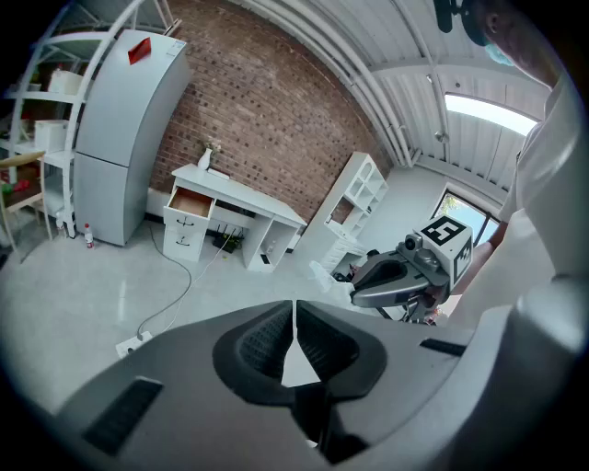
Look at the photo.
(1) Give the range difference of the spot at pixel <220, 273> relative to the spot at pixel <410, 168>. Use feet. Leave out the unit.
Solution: -4
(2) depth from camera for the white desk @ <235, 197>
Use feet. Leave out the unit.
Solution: 4
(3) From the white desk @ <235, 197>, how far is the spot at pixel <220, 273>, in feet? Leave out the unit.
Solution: 3
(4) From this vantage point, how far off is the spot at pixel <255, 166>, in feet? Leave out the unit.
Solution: 5
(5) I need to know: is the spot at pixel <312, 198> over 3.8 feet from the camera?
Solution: yes
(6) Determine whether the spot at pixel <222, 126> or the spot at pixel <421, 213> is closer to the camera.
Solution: spot at pixel <222, 126>
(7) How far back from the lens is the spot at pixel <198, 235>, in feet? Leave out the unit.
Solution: 4
